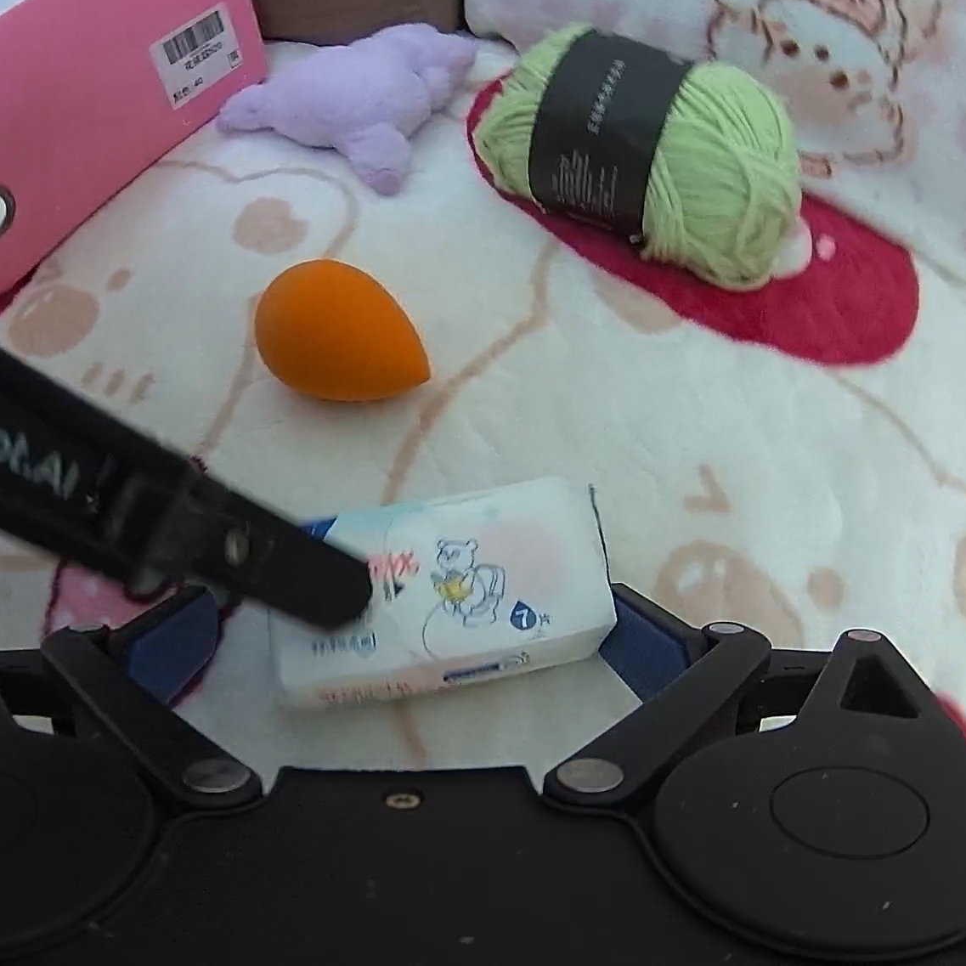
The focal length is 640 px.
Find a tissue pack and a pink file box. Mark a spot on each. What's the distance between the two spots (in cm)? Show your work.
Tissue pack: pixel (494, 584), depth ≈ 12.9 cm
Pink file box: pixel (83, 54), depth ≈ 20.7 cm
Offset in the image plane ≈ 25.1 cm
Depth offset = 20.7 − 12.9 = 7.8 cm
Total distance = √(offset in the image plane² + depth offset²) = √(25.1² + 7.8²) = 26.3 cm
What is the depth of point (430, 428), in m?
0.18
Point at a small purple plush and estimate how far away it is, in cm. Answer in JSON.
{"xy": [362, 97], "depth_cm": 23.2}
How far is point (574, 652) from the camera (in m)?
0.13
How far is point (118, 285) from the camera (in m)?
0.23
